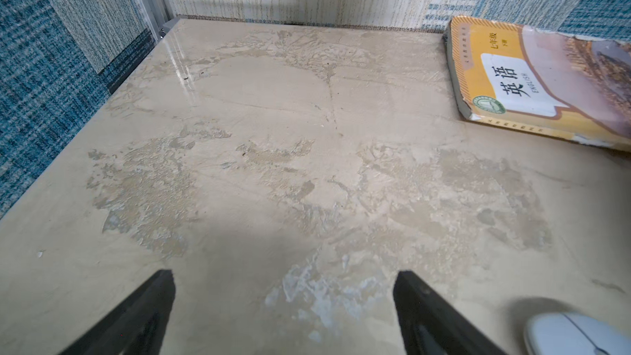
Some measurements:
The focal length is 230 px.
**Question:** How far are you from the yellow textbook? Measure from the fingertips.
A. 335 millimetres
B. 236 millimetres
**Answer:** A.

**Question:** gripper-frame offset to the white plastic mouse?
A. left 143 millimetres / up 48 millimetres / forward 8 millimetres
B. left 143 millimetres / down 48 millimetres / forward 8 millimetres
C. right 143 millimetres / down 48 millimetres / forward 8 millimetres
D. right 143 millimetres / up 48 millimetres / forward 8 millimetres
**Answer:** C.

